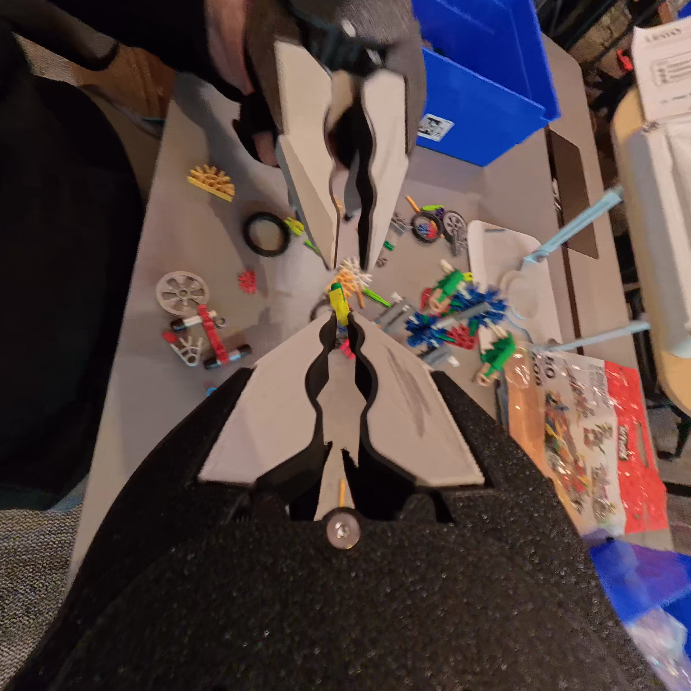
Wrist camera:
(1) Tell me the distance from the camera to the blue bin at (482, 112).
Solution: Approx. 347 millimetres
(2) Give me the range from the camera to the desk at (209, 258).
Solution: Approx. 257 millimetres
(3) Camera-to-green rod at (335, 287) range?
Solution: Approx. 145 millimetres
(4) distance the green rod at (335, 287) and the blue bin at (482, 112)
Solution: Approx. 364 millimetres
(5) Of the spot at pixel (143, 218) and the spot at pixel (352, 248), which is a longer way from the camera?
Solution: The spot at pixel (352, 248)
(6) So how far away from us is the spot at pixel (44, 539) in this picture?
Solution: Approx. 684 millimetres
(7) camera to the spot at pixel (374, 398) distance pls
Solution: Approx. 87 millimetres
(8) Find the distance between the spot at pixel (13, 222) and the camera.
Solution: Approx. 162 millimetres
